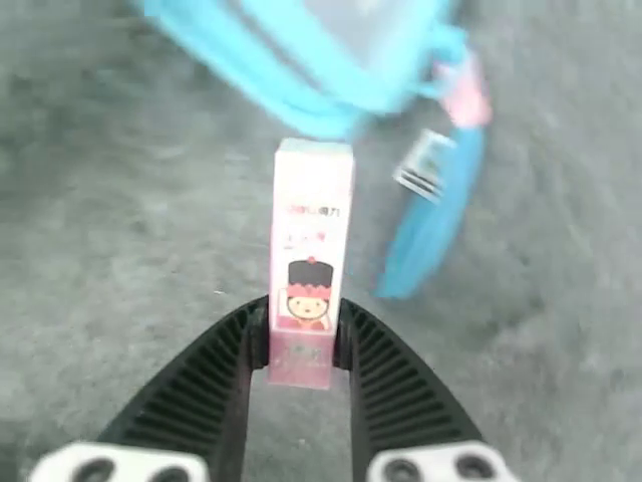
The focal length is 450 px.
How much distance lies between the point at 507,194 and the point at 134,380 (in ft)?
0.666

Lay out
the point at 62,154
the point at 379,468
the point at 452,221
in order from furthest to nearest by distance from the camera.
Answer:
1. the point at 452,221
2. the point at 62,154
3. the point at 379,468

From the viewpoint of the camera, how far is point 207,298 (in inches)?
8.41

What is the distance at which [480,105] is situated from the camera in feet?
0.743

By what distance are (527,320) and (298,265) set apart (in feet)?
0.564

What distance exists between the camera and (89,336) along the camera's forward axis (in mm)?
207

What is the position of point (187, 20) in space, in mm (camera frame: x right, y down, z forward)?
(-64, -98, 202)

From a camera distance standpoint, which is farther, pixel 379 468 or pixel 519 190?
pixel 519 190

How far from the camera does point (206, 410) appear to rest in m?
0.086

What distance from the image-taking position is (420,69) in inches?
8.68

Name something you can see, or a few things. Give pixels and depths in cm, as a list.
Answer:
- pink eraser box (310, 251): 11.1 cm

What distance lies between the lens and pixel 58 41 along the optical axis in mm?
195

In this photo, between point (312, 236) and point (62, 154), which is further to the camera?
point (62, 154)

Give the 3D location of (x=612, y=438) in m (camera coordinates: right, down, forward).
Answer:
(0.158, 0.110, 0.253)

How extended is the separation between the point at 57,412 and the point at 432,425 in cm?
19.5

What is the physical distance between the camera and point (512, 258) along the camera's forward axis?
0.772 feet

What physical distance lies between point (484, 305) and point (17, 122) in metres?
0.234

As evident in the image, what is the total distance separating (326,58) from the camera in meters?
0.213
